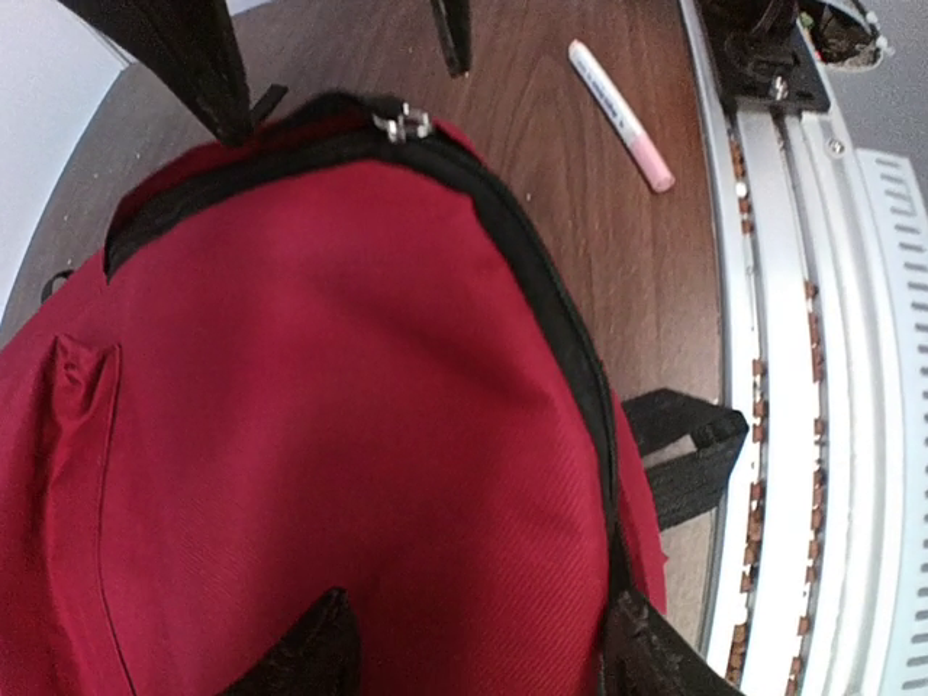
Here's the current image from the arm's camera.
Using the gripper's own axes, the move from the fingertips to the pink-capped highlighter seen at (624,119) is 76 mm to the right, 110 mm up and 203 mm forward.
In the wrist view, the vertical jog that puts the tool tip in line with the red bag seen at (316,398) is 33 mm up.
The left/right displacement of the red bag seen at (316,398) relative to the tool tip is 40 mm to the left.
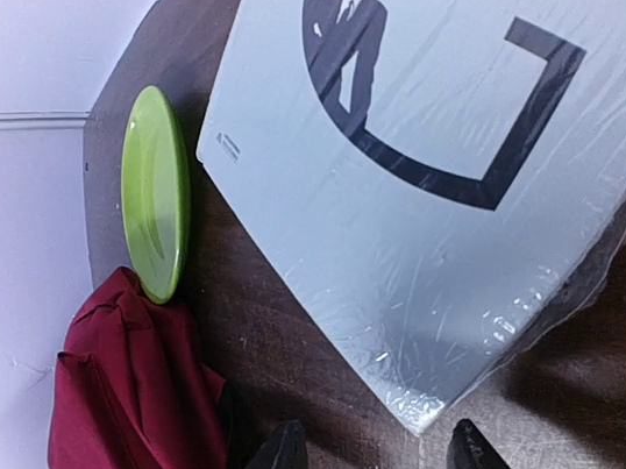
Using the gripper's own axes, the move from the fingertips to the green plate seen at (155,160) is 156 mm to the left, 30 mm up and 188 mm forward.
